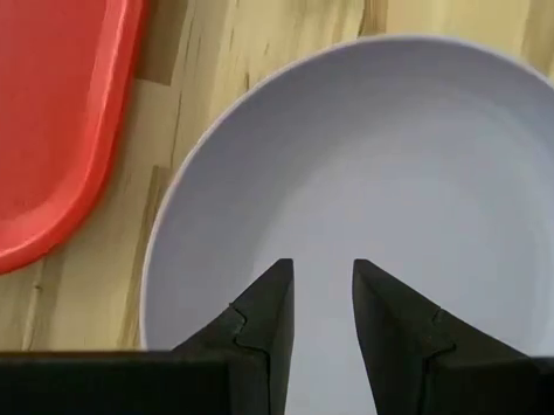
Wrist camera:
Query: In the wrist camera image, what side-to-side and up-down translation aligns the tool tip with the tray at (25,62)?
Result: left: 13.8 cm, up: 6.2 cm
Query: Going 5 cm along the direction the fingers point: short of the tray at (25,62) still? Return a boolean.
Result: true
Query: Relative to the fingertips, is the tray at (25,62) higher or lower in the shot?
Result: higher
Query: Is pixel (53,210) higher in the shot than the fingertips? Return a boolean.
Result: true
